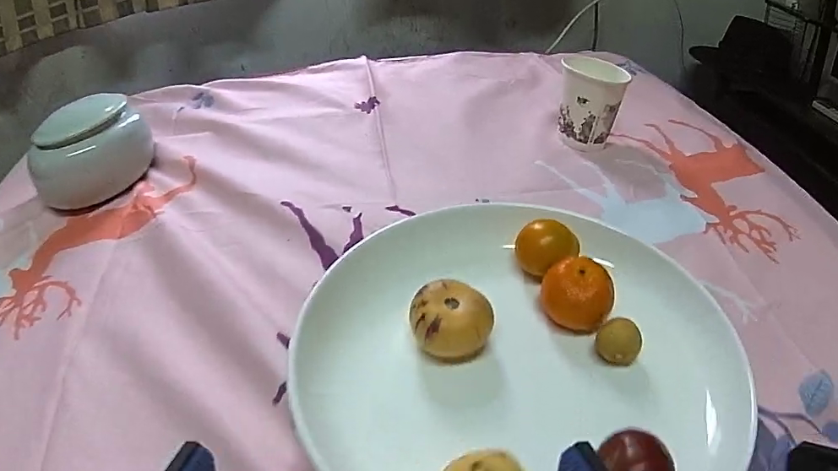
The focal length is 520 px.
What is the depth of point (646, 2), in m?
1.032
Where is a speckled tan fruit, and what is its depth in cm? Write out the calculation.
Location: (452, 318)
Edges: (411, 301), (488, 339)
Size in the image = sqrt((488 - 411)^2 + (339 - 301)^2) = 86 px
Physical size: about 4.6 cm
Depth = focal length * physical size / size in the image = 520 * 4.6 / 86 = 27.8 cm
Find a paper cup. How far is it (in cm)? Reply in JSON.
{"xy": [593, 86], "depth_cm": 42.7}
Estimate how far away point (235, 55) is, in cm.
102.6
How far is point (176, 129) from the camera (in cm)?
55.1
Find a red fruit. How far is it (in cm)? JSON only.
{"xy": [639, 463], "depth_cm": 19.9}
